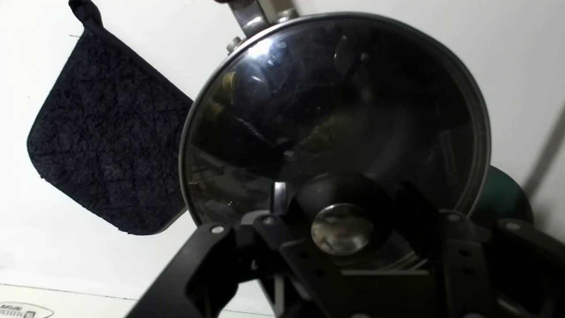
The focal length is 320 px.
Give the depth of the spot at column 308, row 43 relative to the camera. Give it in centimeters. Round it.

17 cm

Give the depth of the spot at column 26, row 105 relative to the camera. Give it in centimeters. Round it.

30 cm

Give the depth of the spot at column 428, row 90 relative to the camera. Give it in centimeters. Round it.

18 cm

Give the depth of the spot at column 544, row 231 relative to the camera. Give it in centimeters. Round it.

37 cm

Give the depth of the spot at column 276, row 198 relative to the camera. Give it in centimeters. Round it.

14 cm

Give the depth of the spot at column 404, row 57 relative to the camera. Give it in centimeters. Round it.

18 cm

